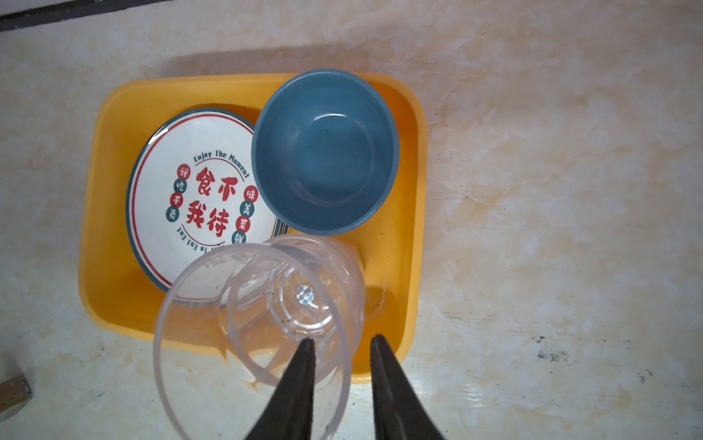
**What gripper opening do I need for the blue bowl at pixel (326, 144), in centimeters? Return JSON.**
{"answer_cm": 11.6}

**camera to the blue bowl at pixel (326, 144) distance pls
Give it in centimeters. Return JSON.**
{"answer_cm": 22.3}

